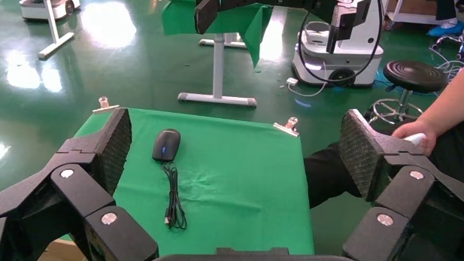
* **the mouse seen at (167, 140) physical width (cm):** 5.8
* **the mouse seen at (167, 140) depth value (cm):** 79.6
